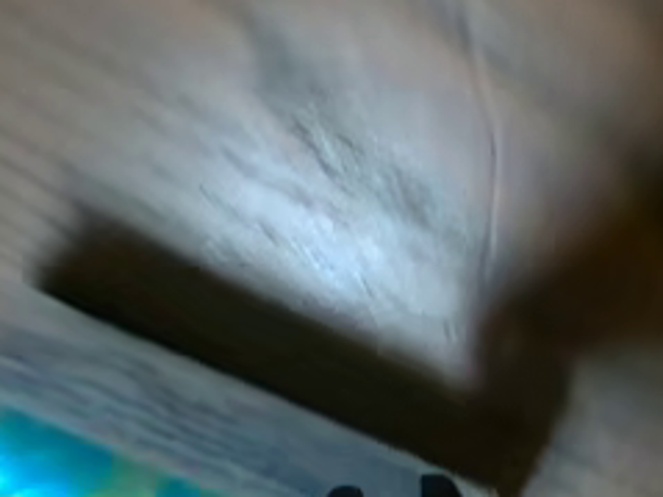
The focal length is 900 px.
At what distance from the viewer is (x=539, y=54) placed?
93mm

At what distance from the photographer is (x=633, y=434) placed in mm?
107

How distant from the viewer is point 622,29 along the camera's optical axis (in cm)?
8.9

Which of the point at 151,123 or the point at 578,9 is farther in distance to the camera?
the point at 151,123

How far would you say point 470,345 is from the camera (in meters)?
0.109

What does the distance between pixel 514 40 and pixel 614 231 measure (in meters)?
0.024

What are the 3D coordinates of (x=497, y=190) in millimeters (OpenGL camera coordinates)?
(19, 7, -100)

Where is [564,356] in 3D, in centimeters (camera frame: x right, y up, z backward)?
(2.8, -1.3, -10.6)

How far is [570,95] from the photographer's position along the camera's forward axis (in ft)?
0.307

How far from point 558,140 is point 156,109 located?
0.159 ft

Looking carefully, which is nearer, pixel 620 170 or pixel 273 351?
pixel 620 170

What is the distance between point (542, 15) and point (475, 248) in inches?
1.08

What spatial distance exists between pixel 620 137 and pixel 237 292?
52mm

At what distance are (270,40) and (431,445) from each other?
55mm

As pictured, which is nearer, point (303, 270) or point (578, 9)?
point (578, 9)

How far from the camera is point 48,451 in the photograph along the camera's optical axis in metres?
0.108

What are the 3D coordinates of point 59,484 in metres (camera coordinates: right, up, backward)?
(-0.031, -0.027, -0.106)

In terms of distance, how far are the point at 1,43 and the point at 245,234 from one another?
0.129ft

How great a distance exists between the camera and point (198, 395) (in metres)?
0.118

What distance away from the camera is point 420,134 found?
101mm

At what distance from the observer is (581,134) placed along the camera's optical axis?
95mm
